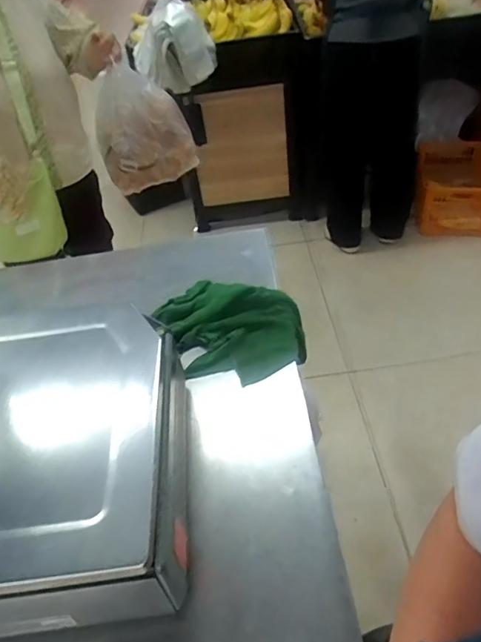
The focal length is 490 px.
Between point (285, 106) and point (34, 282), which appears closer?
point (34, 282)

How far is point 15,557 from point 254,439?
1.045ft

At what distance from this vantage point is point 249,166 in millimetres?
1849

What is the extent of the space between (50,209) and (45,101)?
9.75 inches

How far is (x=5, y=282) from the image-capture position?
100.4 centimetres

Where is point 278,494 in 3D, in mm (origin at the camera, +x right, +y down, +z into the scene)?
(47, 215, 617)

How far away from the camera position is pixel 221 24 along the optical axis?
1.42 metres

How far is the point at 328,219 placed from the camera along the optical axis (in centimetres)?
207.2

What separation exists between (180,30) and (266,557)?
131.3 centimetres

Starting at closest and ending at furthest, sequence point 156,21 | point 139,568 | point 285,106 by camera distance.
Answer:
point 139,568 → point 156,21 → point 285,106

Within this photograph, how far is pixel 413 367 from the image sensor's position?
5.823 ft

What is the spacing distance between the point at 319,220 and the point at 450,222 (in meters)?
0.56

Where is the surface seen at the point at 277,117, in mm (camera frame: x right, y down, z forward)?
(128, -701, 1660)

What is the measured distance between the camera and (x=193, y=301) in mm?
825

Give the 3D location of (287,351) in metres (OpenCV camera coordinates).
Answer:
(0.074, 0.047, 0.774)

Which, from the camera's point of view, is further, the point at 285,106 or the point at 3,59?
the point at 285,106

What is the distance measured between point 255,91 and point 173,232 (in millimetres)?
900

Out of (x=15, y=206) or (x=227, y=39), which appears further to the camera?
(x=227, y=39)

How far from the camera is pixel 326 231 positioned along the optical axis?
208.8 cm

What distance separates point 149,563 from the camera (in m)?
0.45

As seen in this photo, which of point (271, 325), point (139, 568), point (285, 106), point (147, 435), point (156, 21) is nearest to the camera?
point (139, 568)

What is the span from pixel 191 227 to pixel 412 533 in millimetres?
1574

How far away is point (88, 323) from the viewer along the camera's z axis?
66.9 centimetres
